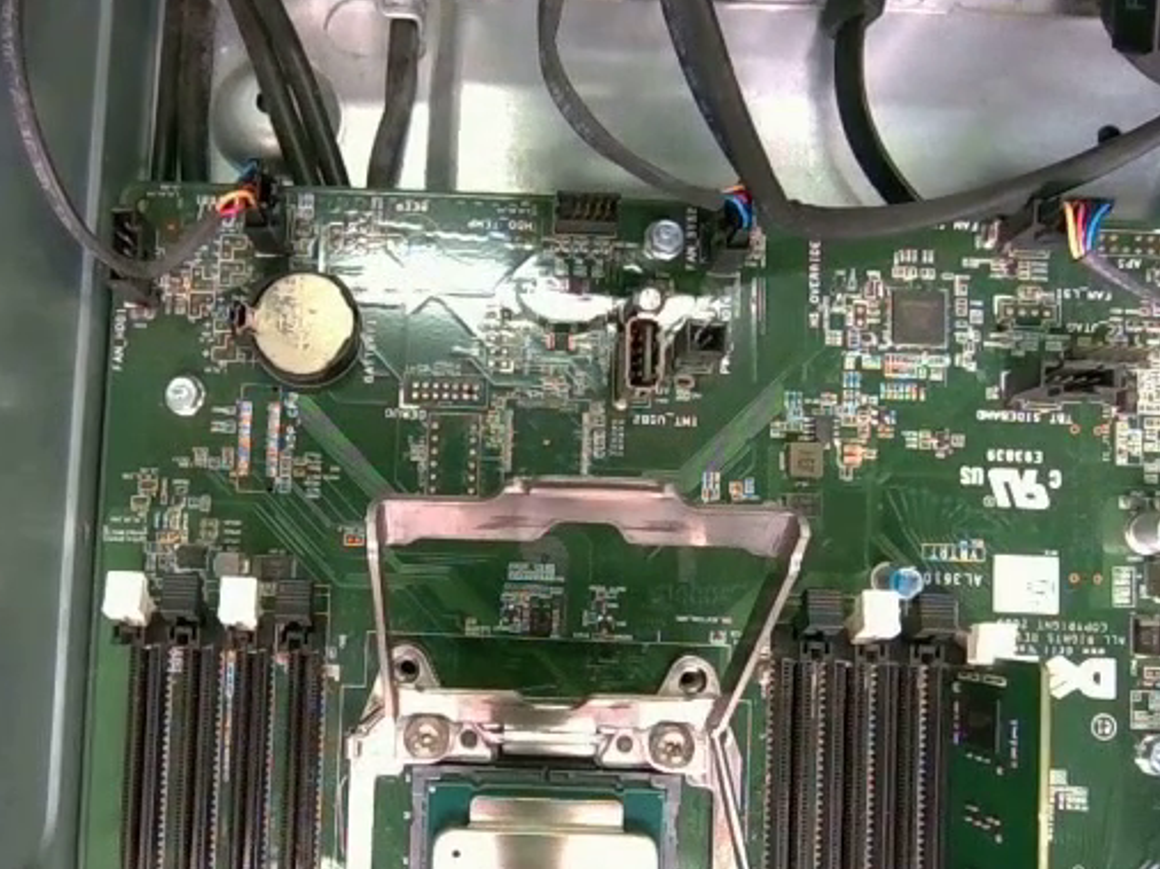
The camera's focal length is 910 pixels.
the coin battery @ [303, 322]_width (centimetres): 2.2
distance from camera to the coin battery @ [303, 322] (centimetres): 17.6
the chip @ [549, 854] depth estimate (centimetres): 16.8
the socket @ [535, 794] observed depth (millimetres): 171
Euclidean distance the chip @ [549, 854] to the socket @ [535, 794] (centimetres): 1.1
